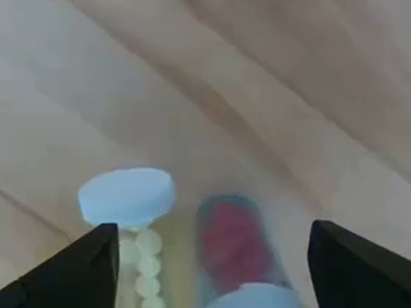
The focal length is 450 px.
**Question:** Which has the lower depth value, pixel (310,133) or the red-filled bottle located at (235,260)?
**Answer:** The red-filled bottle located at (235,260) is nearer the lens.

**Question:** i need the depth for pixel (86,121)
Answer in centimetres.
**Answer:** Around 13.0 cm.

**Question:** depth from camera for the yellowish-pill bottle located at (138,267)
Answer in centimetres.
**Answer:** The yellowish-pill bottle located at (138,267) sits about 13.8 cm away.

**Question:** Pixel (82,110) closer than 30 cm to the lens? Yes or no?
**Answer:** Yes.

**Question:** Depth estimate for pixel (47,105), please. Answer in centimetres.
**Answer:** Looks like 12.8 cm.

